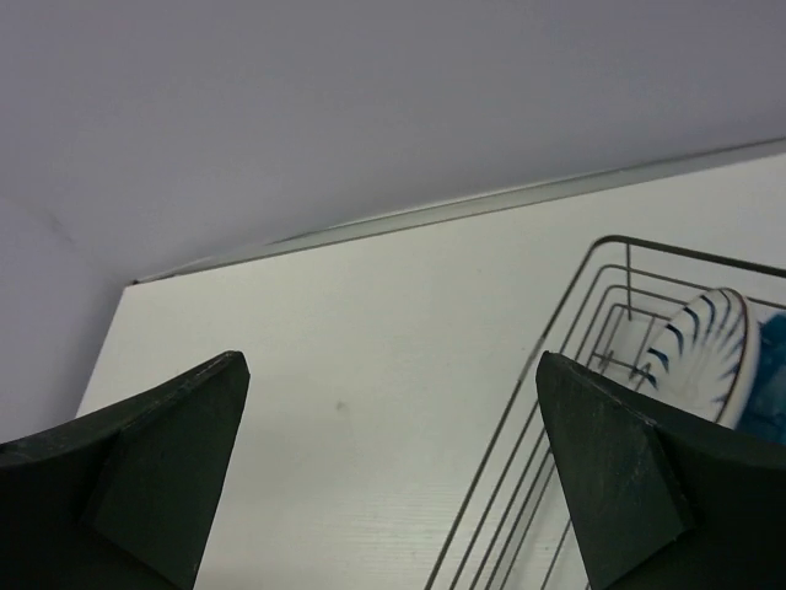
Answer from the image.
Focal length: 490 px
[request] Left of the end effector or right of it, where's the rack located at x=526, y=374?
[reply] right
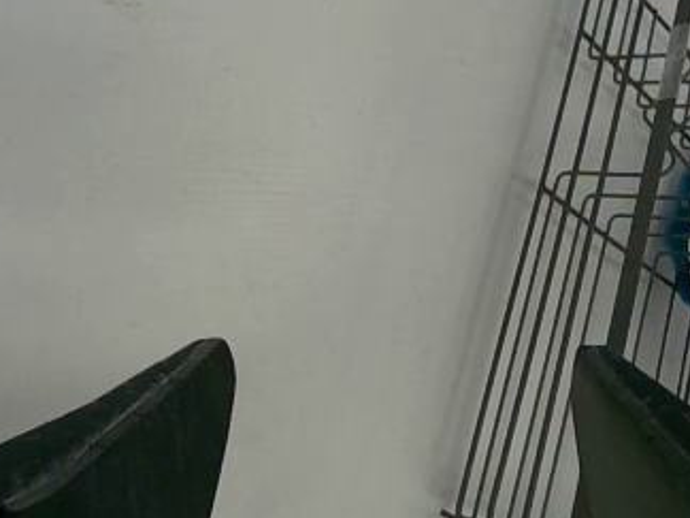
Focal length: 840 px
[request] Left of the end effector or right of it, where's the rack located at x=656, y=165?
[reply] right
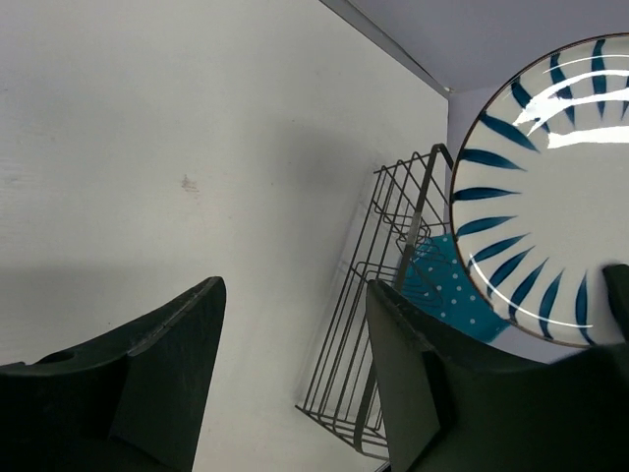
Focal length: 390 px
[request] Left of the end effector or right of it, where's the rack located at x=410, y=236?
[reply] right
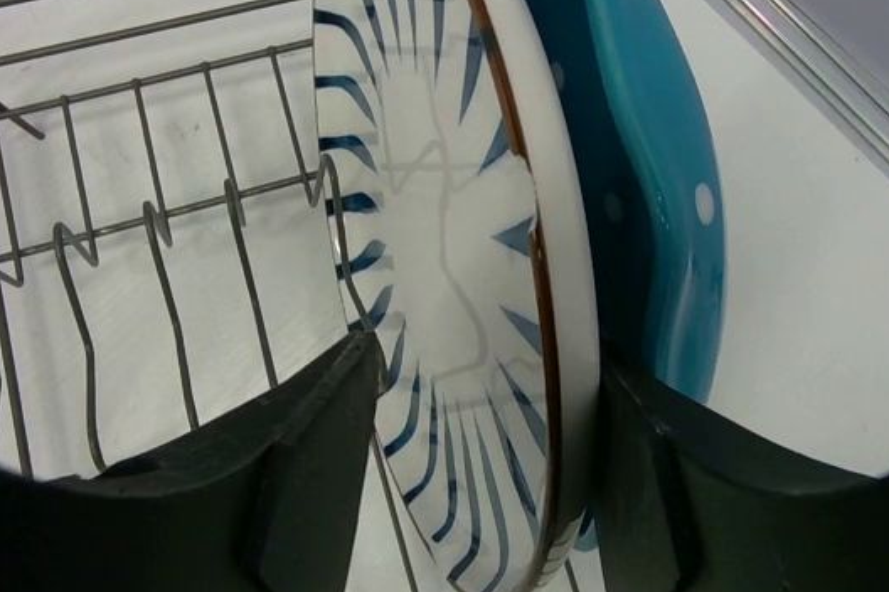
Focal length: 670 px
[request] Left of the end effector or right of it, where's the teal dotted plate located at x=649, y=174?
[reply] right
